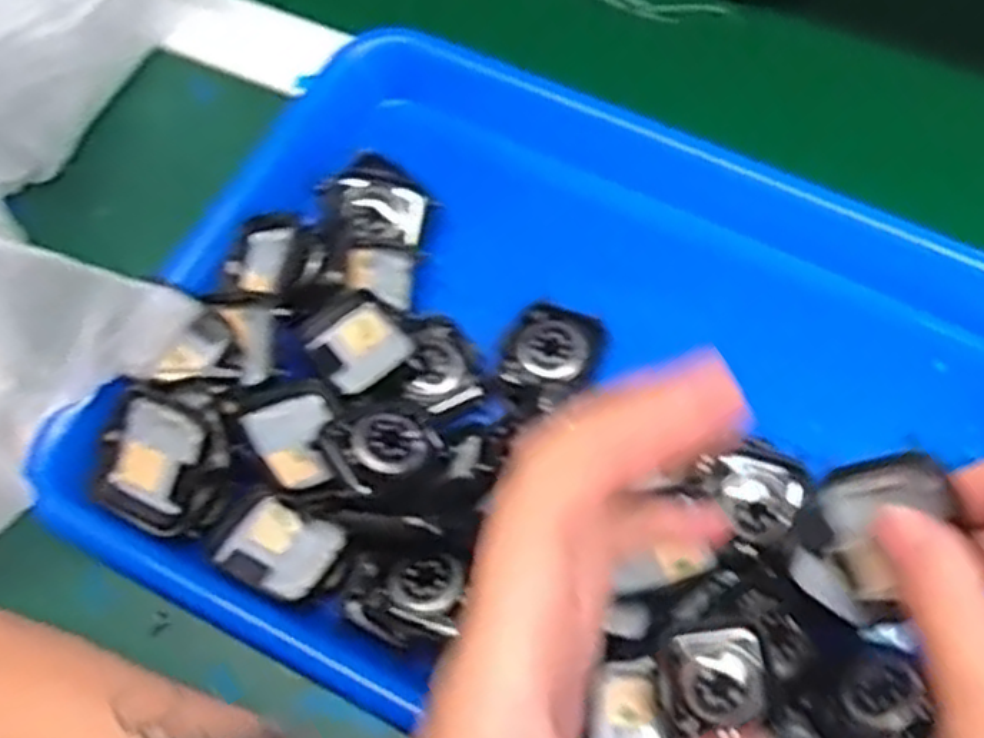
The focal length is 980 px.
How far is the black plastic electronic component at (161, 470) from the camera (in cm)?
35.4
